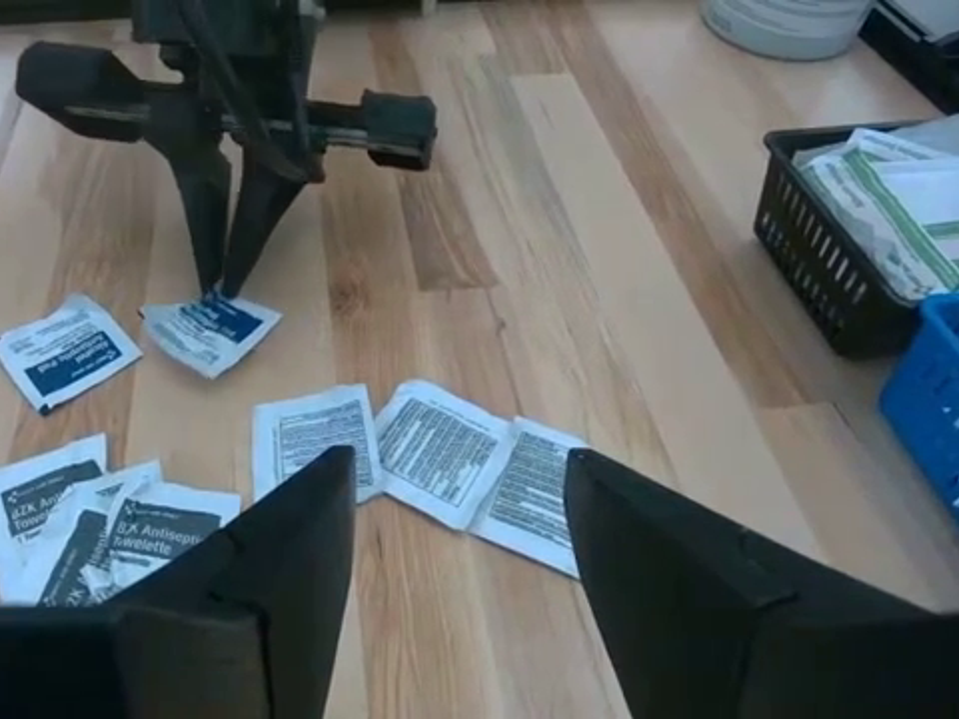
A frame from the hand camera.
The black slatted plastic bin at (868, 320) is the target. Which way does the blue-marked packet at (64, 352) have to move in the image to reach it, right or left? Return JSON.
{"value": "right"}
Would a 0.35m advance of the gripper push its fingertips past the spot where they're even with the blue-marked packet at (64, 352)? Return JSON.
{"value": true}
